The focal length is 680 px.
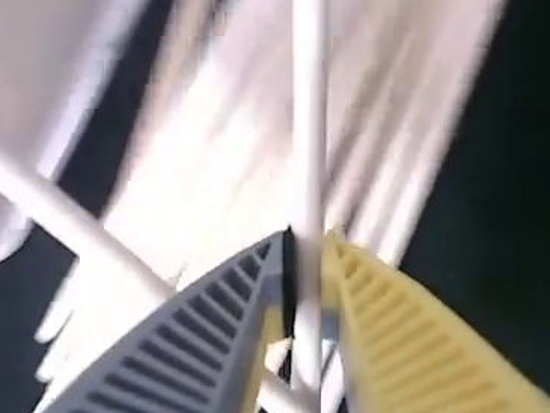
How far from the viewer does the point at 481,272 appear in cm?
16.2

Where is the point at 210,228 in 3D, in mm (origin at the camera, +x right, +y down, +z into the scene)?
(-17, 6, 183)

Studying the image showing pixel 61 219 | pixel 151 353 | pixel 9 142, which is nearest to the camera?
pixel 151 353

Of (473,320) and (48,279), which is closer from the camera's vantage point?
(473,320)

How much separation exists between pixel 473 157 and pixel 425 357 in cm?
7.4

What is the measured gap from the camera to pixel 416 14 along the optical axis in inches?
6.20

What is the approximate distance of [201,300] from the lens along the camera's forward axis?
112 mm

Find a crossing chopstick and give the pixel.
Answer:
(29, 202)

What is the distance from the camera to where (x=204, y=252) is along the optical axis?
0.606 ft

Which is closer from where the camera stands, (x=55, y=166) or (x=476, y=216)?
(x=476, y=216)

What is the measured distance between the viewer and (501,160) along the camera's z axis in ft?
0.51

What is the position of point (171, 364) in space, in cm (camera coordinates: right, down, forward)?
(-1.4, 2.2, 9.9)

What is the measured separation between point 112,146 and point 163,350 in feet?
0.34

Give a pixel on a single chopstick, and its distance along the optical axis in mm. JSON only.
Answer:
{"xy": [309, 67], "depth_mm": 121}

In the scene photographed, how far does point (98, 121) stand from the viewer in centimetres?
19.3

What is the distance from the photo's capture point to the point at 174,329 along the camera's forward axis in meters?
0.10

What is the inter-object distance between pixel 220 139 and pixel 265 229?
0.086 feet

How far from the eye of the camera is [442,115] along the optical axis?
15.9cm

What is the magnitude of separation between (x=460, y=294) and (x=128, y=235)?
0.294ft
